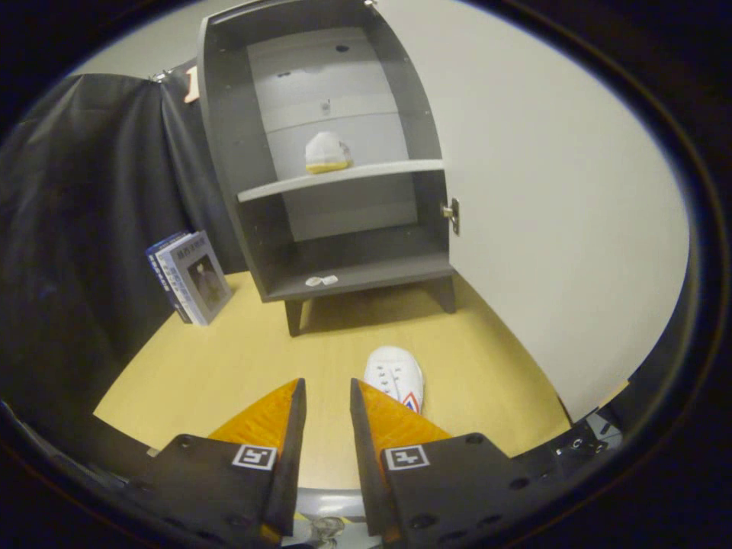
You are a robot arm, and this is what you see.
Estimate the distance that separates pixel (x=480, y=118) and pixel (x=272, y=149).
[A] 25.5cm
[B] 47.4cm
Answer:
B
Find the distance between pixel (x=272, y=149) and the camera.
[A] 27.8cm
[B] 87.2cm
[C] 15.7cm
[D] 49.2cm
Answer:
D
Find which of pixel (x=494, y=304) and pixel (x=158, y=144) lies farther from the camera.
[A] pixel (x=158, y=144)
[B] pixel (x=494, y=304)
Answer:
A
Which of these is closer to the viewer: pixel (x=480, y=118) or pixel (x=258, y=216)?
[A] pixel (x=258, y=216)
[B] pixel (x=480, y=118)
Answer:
B
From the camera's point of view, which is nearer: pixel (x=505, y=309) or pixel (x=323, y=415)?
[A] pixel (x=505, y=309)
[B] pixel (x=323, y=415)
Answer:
A
